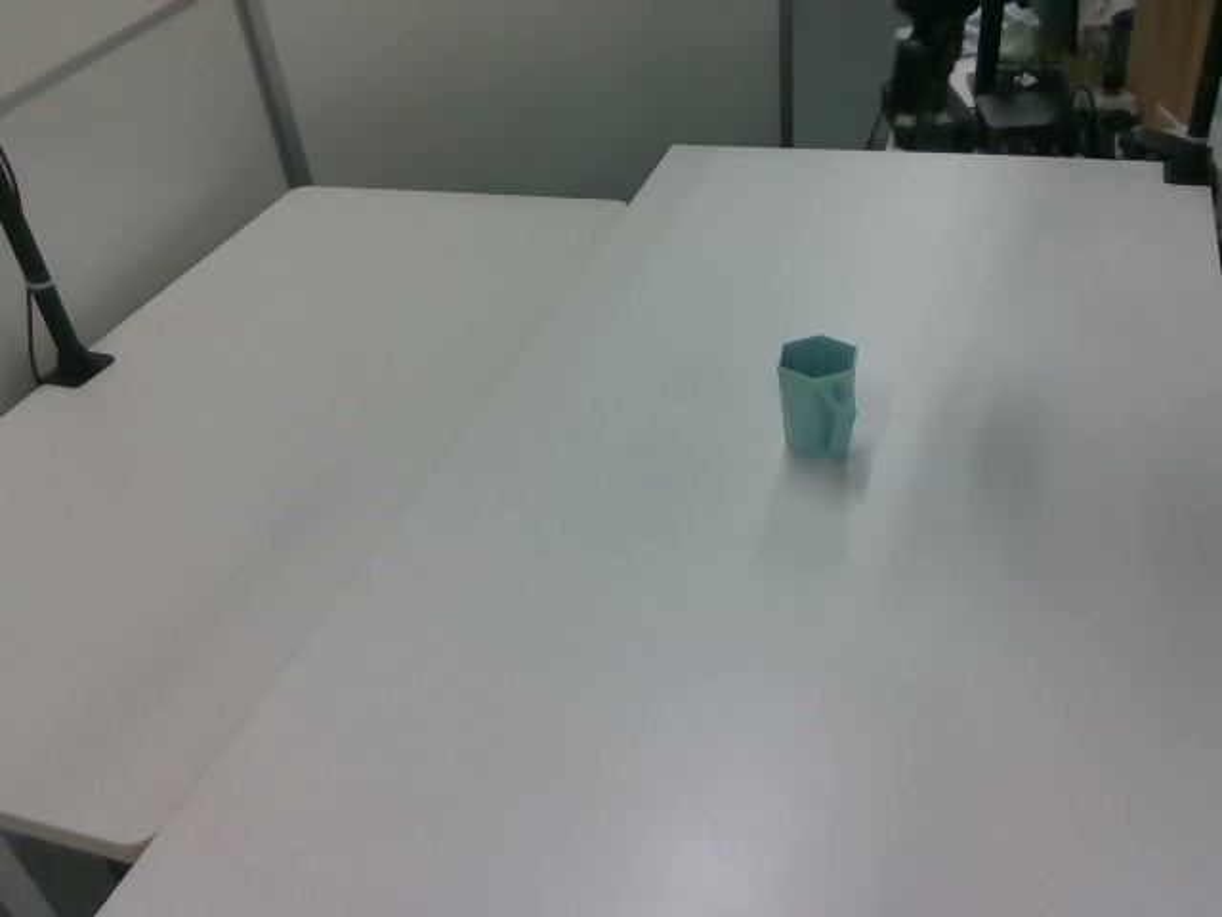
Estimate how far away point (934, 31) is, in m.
1.02
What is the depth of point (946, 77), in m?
1.12
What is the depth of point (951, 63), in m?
1.11
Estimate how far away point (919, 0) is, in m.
1.01
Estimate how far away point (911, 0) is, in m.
1.02
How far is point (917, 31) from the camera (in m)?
1.03
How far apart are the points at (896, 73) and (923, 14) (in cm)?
5.4
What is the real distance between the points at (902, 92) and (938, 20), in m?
0.07
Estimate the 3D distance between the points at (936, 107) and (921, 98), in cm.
10.7
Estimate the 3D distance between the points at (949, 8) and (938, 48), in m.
0.04
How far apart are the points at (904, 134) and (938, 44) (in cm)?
8.1
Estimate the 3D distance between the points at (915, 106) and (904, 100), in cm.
1.2
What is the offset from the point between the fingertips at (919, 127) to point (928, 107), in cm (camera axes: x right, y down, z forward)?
1.7, -2.7, 2.9
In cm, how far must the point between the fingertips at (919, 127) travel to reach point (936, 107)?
4.3
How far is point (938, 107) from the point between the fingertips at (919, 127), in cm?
4.4
